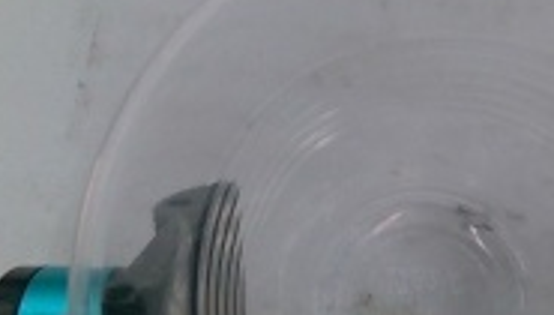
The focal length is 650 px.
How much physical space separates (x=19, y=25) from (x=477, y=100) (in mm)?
115

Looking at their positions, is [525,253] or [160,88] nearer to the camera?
[525,253]

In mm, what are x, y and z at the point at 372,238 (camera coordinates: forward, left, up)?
(140, -21, -18)

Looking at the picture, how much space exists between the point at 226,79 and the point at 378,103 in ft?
0.121

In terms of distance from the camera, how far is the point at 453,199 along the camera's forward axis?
141 millimetres

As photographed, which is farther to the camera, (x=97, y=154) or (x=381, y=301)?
(x=97, y=154)

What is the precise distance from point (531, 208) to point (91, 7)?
0.389 feet

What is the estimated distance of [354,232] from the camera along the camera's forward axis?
0.141 m

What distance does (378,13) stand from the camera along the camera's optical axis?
16.1 centimetres

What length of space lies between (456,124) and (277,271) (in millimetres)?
53

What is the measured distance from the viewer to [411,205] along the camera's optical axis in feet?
0.465

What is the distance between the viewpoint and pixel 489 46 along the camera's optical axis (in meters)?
0.153

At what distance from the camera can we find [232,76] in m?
0.161

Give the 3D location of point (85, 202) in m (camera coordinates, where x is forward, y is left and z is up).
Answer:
(0.157, 0.043, -0.011)

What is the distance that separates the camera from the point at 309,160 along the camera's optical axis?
0.491ft

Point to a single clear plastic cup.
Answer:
(429,88)

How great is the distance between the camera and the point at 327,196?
0.478ft
